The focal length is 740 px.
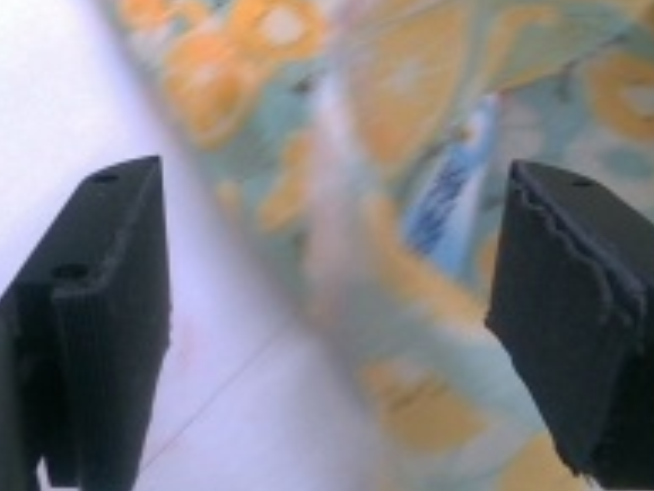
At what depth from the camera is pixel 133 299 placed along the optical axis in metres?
0.090

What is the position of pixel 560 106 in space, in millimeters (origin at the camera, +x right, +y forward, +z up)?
(83, 271, 49)

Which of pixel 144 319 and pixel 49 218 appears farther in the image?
pixel 49 218

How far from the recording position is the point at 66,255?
84 mm

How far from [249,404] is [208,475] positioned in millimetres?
24

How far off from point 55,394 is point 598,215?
0.232 feet

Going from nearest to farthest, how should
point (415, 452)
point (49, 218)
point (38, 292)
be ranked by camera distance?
point (38, 292), point (415, 452), point (49, 218)

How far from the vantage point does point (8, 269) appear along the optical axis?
0.239 meters

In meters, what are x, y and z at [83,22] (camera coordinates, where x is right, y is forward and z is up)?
(-0.103, 0.308, 0.093)

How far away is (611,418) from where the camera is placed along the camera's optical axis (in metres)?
0.084

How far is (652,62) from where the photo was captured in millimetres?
279

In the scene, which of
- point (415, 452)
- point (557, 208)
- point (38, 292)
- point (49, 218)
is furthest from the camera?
point (49, 218)

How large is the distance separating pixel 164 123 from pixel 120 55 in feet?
0.139

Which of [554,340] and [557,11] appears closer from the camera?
[554,340]

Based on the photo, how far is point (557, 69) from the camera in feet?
0.892

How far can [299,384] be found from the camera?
0.732 feet

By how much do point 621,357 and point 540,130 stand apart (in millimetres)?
195

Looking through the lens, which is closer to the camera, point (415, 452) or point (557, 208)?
point (557, 208)

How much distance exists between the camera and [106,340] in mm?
78

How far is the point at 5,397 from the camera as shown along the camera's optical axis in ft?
0.218

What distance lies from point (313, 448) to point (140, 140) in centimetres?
13.4

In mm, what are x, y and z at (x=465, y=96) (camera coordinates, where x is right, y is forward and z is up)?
(47, 260, 51)

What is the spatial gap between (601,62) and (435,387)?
0.139 m
